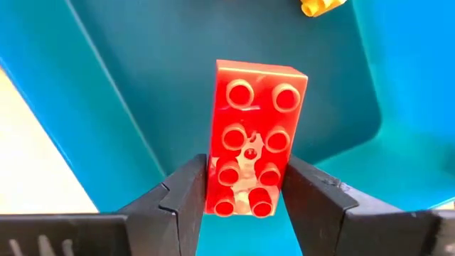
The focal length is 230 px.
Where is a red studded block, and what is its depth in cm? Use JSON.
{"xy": [257, 135], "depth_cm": 8.8}
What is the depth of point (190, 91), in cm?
16.0
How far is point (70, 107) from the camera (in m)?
0.11
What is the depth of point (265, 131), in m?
0.09
